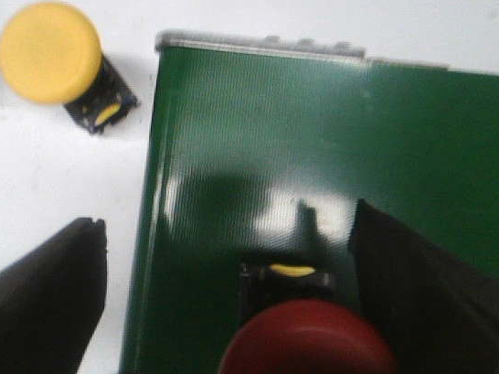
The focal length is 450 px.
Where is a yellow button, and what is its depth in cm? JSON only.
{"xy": [48, 48], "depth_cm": 16.8}
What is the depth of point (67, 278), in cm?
9.3
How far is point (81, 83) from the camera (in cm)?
16.8
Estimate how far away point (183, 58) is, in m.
0.173
